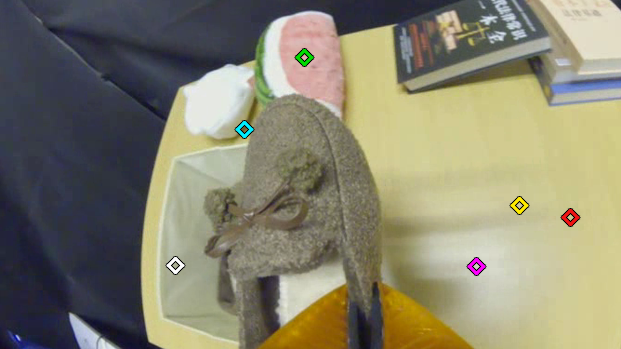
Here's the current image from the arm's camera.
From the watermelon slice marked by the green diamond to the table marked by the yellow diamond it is 0.42 metres.
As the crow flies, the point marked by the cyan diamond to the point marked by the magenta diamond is 0.52 metres.
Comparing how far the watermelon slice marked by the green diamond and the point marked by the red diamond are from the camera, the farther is the watermelon slice marked by the green diamond.
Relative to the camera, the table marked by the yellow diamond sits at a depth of 0.34 metres.
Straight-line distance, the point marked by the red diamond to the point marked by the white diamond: 0.56 metres.
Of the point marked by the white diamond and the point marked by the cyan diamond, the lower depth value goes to the point marked by the white diamond.
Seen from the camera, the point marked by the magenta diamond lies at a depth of 0.33 metres.
